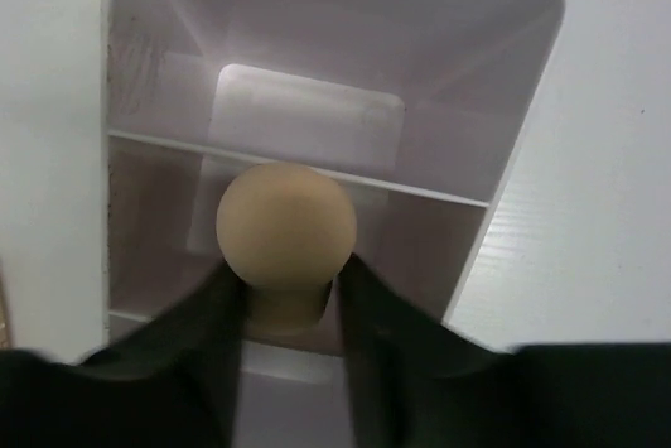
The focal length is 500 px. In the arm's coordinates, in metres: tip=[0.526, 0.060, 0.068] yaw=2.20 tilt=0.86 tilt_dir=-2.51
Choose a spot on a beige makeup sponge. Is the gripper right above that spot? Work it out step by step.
Beige makeup sponge: at (285, 217)
Where the gripper would land: (292, 263)
Error right in the picture ≈ -0.001 m
Error up in the picture ≈ 0.016 m
Picture right, in the arm's axes = (cos(yaw), sin(yaw)) = (cos(2.20), sin(2.20)) = (-0.589, 0.808)
Picture up, in the arm's axes = (-sin(yaw), cos(yaw)) = (-0.808, -0.589)
Move = error right × picture right + error up × picture up = -0.001 × (-0.589, 0.808) + 0.016 × (-0.808, -0.589) = (-0.012, -0.010) m
New position = tip + move = (0.526, 0.060) + (-0.012, -0.010) = (0.514, 0.050) m
Length of the move = √((-0.012)² + (-0.010)²) = 0.016 m
Lined up (within 0.02 m)? 0.016 < 0.02, so yes
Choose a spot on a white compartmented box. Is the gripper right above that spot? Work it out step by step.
White compartmented box: at (255, 52)
Where the gripper would land: (292, 263)
Error right in the picture ≈ -0.016 m
Error up in the picture ≈ 0.080 m
Picture right, in the arm's axes = (cos(yaw), sin(yaw)) = (cos(2.20), sin(2.20)) = (-0.589, 0.808)
Picture up, in the arm's axes = (-sin(yaw), cos(yaw)) = (-0.808, -0.589)
Move = error right × picture right + error up × picture up = -0.016 × (-0.589, 0.808) + 0.080 × (-0.808, -0.589) = (-0.055, -0.060) m
New position = tip + move = (0.526, 0.060) + (-0.055, -0.060) = (0.471, 0.000) m
Length of the move = √((-0.055)² + (-0.060)²) = 0.081 m
Lined up (within 0.02 m)? 0.081 ≥ 0.02, so no
